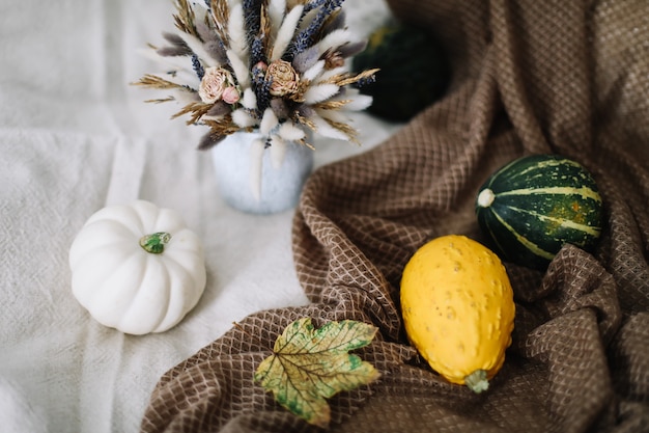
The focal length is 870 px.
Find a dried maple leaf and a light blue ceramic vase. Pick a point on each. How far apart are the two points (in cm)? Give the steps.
Dried maple leaf: at (316, 366), depth ≈ 59.6 cm
Light blue ceramic vase: at (271, 173), depth ≈ 73.8 cm
Difference in the image plane ≈ 14.4 cm
Depth difference = 73.8 − 59.6 = 14.2 cm
Distance = √(difference in the image plane² + depth difference²) = √(14.4² + 14.2²) = 20.2 cm
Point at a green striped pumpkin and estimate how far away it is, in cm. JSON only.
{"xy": [539, 209], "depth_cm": 66.3}
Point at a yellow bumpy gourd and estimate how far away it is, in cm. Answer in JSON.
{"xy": [457, 309], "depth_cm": 59.3}
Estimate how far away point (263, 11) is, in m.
0.639
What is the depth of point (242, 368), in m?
0.609
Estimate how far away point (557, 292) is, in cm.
66.8
